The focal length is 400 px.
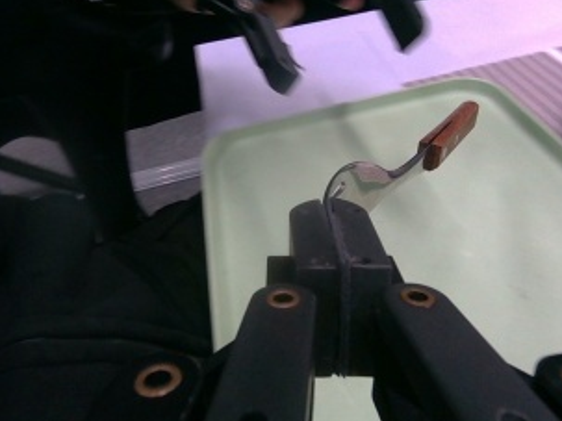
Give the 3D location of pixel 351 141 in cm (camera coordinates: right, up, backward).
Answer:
(6.0, 5.9, -34.3)

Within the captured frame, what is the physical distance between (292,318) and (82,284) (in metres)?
0.246

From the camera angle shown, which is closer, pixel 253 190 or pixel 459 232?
pixel 459 232

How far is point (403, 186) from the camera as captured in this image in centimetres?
29.9

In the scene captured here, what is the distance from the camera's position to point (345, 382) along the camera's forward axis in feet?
0.689

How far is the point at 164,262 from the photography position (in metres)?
0.366

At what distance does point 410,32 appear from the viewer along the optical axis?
10.12 inches

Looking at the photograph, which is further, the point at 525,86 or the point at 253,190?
the point at 525,86

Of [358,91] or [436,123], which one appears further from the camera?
[358,91]

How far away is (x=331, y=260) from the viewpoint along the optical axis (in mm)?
84

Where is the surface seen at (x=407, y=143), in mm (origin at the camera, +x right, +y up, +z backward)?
(104, 55, -331)

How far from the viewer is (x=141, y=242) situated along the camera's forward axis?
0.405 metres

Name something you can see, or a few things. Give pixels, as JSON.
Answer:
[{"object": "handle", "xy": [451, 136]}]

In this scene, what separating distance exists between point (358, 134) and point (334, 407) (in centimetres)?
22.5

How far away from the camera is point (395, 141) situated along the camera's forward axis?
33.4 centimetres

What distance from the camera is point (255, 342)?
0.061 meters

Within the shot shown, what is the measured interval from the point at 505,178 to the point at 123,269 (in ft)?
0.933

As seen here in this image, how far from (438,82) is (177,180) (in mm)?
1346
